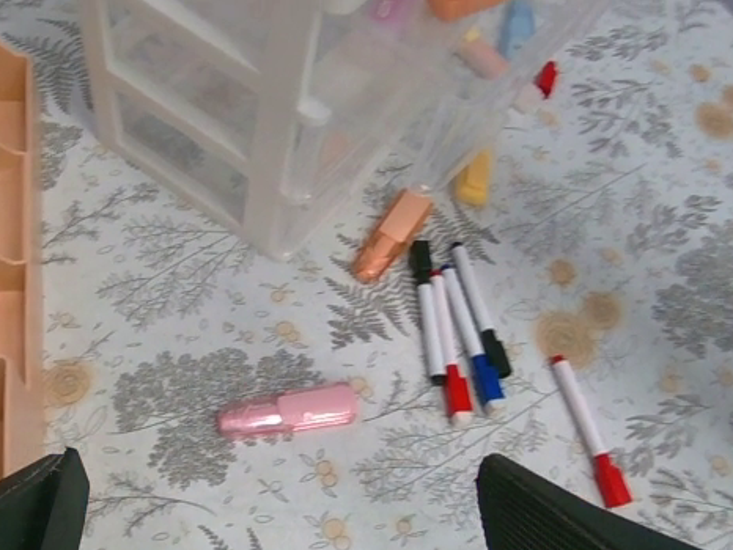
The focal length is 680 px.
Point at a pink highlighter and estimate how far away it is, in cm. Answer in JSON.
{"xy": [324, 407], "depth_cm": 41.3}
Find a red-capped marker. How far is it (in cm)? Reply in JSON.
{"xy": [611, 480], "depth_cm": 42.2}
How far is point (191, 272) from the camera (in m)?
0.45
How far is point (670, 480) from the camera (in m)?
0.44
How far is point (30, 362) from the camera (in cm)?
37.8
